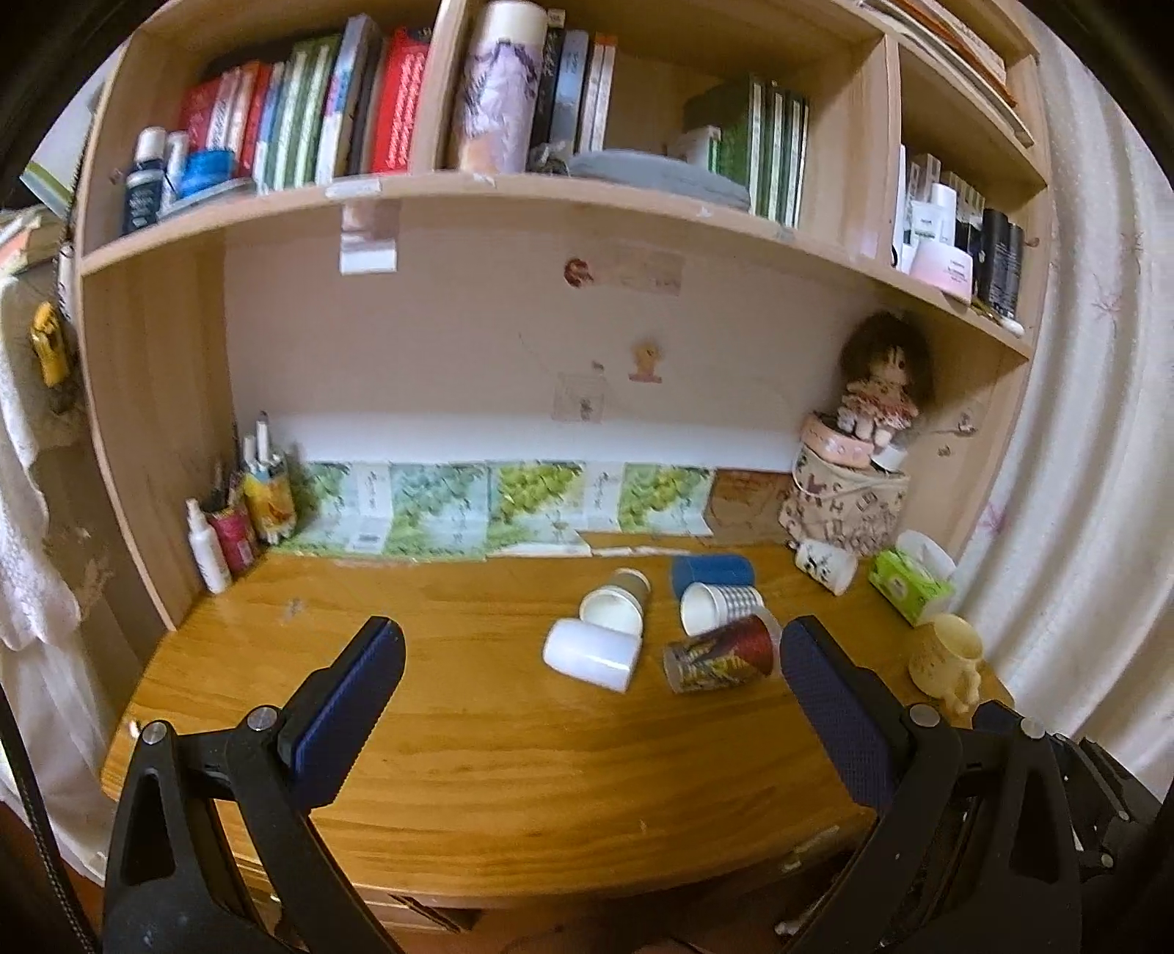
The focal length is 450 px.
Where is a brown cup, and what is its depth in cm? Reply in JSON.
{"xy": [618, 602], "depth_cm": 49.0}
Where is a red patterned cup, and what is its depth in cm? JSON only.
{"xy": [723, 654], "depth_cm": 41.9}
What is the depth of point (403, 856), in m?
0.250
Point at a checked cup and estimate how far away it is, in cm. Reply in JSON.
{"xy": [720, 606], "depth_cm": 48.5}
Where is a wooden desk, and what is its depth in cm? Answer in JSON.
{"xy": [478, 749], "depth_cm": 35.9}
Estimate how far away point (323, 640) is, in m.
0.437
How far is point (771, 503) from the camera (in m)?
0.789
